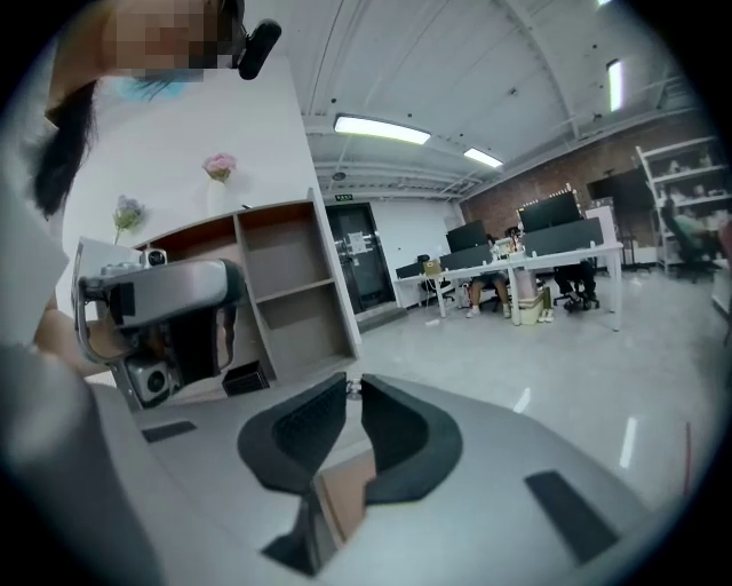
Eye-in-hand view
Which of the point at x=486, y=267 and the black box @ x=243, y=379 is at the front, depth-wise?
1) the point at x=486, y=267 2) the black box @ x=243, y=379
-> 2
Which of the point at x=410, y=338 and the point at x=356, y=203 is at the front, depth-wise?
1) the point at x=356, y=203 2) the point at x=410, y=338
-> 2
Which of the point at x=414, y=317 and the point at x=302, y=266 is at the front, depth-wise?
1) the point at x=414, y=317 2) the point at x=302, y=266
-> 2
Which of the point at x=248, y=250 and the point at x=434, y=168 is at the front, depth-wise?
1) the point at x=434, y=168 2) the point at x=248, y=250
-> 2
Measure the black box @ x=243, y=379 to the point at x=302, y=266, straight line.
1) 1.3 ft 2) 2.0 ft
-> 1
